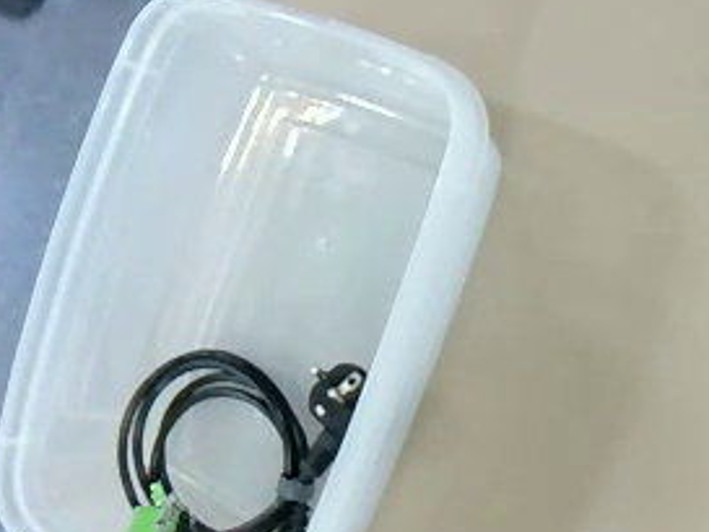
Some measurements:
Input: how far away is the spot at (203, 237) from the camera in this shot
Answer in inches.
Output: 22.9 in
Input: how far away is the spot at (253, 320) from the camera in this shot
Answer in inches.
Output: 22.6 in
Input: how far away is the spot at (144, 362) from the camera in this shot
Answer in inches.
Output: 23.0 in
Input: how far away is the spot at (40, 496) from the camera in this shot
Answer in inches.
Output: 21.0 in
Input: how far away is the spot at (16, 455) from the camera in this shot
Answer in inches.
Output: 20.6 in
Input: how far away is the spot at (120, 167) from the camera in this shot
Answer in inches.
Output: 20.5 in
